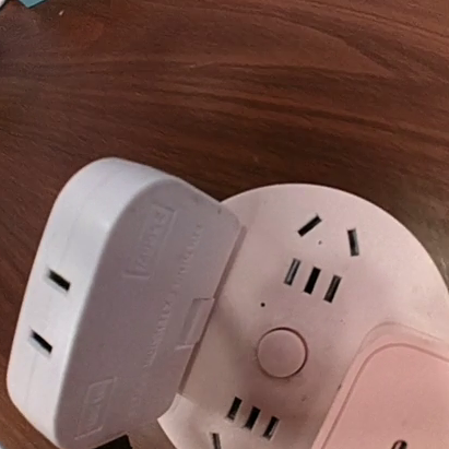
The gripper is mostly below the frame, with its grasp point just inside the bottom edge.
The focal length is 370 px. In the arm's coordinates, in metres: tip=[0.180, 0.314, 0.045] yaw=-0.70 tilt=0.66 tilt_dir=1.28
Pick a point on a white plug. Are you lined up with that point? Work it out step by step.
White plug: at (137, 246)
Where the gripper would land if lowered straight down: (282, 443)
Error right in the image ≈ -0.012 m
Error up in the image ≈ 0.049 m
Image right, in the arm's axes = (cos(yaw), sin(yaw)) = (cos(-0.70), sin(-0.70)) = (0.765, -0.644)
Image up, in the arm's axes = (-sin(yaw), cos(yaw)) = (0.644, 0.765)
Move = error right · image right + error up · image up = -0.012 · (0.765, -0.644) + 0.049 · (0.644, 0.765) = (0.022, 0.045) m
Target = tip + move = (0.180, 0.314) + (0.022, 0.045) = (0.202, 0.359) m
Distance to move = √(0.022² + 0.045²) = 0.050 m
Lined up (within 0.02 m)? 0.050 ≥ 0.02, so no
